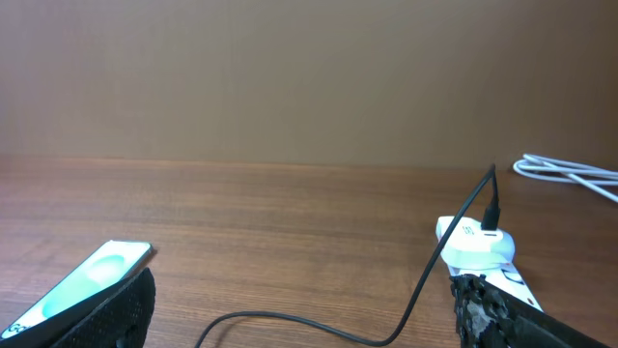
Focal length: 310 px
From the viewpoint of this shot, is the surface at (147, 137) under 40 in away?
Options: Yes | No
Yes

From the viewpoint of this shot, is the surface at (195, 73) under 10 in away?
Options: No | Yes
No

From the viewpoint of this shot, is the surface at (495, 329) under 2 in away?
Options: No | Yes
No

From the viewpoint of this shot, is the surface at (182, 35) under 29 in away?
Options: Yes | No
Yes

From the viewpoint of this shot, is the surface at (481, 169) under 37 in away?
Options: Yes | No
Yes

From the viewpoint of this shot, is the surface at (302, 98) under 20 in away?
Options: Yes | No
No

